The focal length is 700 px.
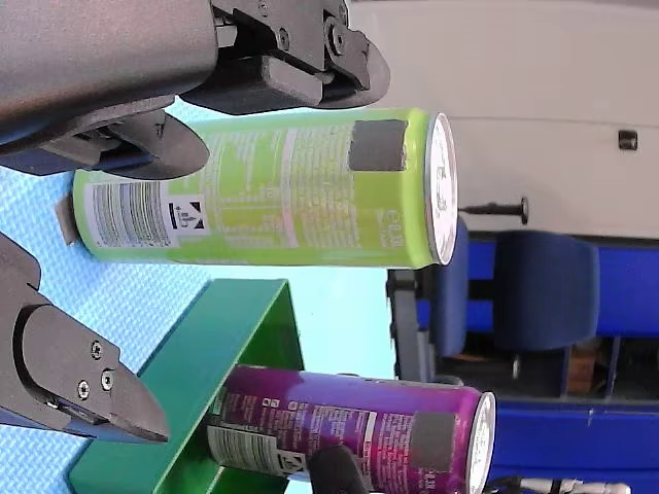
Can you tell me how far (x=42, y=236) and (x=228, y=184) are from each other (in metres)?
0.076

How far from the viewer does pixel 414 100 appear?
2.480 metres

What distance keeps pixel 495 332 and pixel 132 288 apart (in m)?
2.384

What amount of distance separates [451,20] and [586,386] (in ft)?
6.162

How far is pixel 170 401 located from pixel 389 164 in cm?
14.6

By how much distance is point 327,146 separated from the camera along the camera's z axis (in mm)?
222

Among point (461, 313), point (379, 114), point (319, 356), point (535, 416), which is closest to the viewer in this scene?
point (379, 114)

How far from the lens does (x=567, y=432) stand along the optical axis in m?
2.893

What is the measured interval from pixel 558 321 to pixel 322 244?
7.697ft

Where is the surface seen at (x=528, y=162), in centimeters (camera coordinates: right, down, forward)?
(93.5, -45.2, 243.6)

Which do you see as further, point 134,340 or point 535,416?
point 535,416

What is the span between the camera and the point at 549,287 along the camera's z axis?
92.10 inches

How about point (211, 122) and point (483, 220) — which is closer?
point (211, 122)

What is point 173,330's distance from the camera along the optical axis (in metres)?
0.345

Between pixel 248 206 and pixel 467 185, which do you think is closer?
pixel 248 206

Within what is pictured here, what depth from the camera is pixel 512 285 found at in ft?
7.930

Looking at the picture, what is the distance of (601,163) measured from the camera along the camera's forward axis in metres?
2.331

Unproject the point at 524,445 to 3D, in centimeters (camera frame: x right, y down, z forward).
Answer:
(115.5, 77.1, 302.2)

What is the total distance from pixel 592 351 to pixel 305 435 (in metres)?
3.079

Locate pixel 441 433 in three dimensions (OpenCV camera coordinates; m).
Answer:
(0.066, 0.062, 0.274)

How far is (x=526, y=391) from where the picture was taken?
3116 millimetres

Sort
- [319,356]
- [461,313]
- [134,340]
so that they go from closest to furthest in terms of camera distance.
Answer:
[134,340] < [319,356] < [461,313]

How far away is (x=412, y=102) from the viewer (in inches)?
97.89
